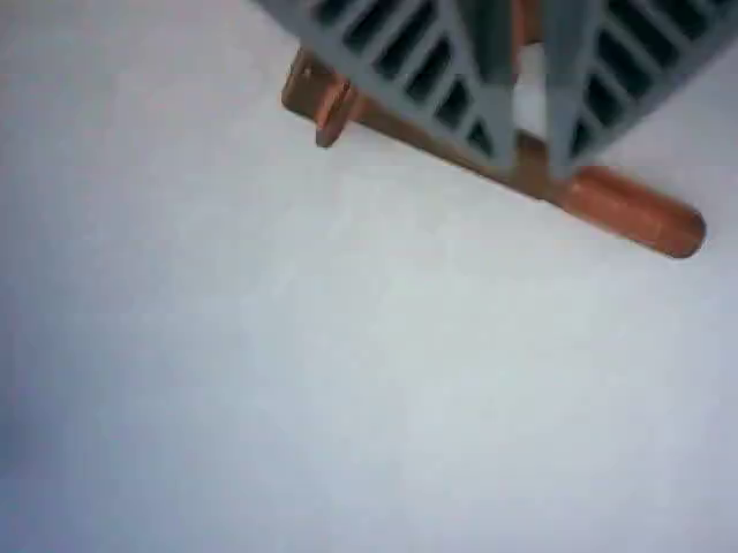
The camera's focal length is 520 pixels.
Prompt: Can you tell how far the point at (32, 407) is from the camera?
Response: Depth: 0.177 metres.

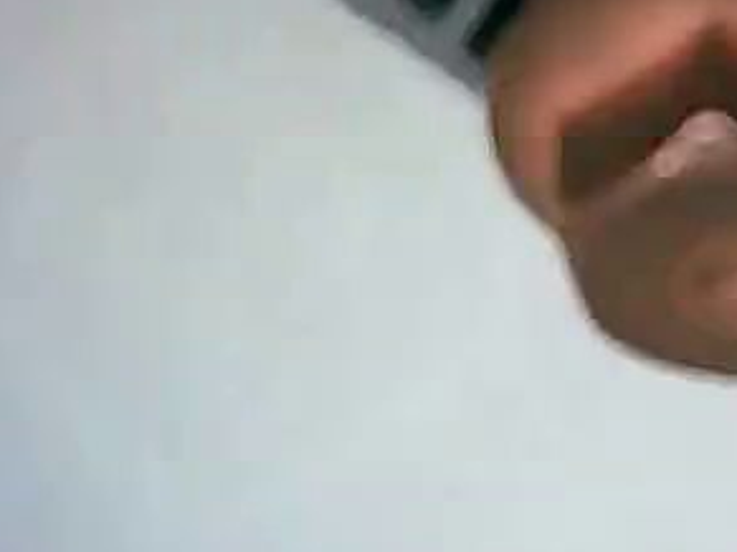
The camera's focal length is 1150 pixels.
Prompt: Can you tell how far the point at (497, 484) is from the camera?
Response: Depth: 0.268 metres.

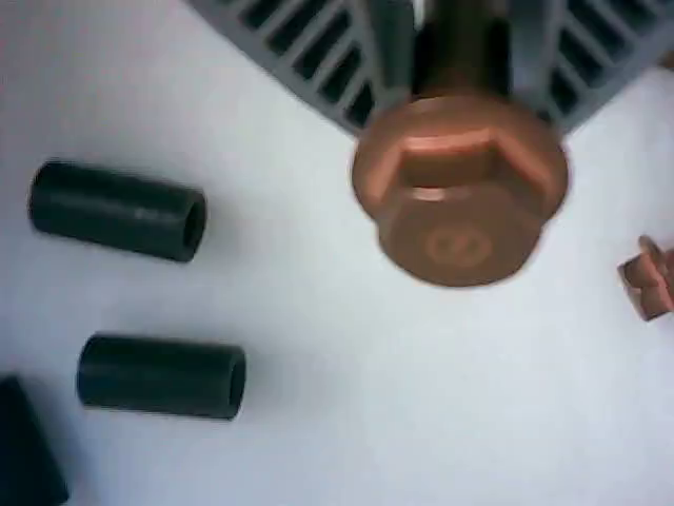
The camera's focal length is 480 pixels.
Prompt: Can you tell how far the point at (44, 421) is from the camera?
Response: Depth: 0.214 metres.

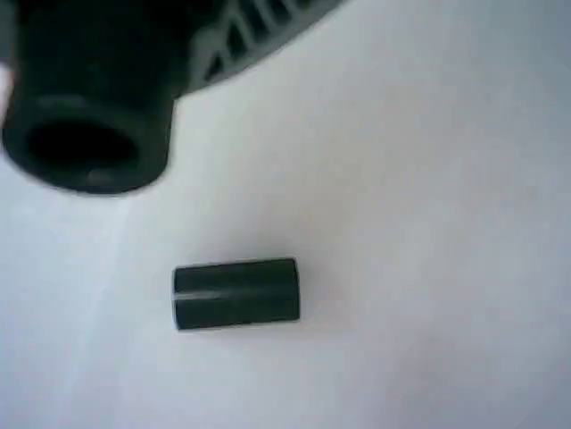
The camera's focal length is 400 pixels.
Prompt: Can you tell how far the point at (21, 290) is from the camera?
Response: Depth: 0.241 metres.

